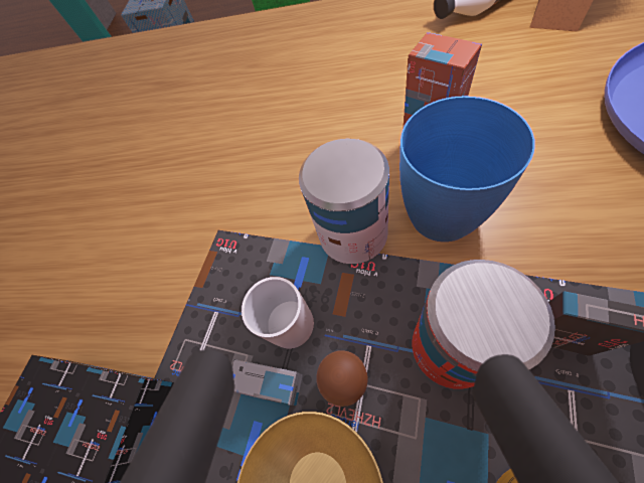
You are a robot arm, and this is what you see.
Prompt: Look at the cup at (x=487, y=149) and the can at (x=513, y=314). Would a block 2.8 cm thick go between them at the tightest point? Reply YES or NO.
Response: YES

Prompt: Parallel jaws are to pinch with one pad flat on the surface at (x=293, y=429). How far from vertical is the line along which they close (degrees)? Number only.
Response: 51

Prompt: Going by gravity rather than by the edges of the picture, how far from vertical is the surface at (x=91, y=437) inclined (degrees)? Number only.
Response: 90

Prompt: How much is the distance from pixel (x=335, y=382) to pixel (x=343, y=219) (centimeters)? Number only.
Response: 12.7

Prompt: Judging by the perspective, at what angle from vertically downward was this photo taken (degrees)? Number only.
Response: 29

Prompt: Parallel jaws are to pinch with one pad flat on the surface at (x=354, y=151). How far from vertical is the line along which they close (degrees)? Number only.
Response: 0

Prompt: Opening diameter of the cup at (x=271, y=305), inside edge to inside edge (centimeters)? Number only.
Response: 4.6

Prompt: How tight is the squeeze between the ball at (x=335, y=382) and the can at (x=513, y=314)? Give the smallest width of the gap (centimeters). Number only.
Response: 4.3

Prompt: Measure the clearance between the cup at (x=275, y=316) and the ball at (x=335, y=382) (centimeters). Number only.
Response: 2.7

